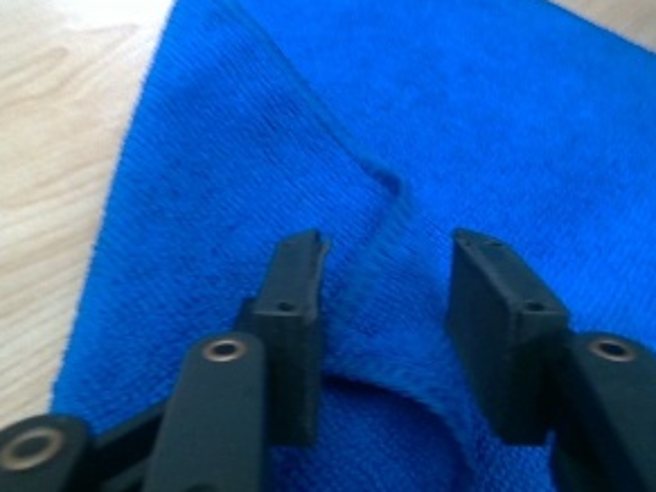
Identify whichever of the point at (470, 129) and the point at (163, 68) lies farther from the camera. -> The point at (470, 129).
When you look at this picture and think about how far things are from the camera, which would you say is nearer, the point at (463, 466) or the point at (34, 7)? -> The point at (463, 466).
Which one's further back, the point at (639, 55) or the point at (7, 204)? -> The point at (639, 55).
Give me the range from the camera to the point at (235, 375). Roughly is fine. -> 64mm.
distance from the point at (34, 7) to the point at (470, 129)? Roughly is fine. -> 160mm.
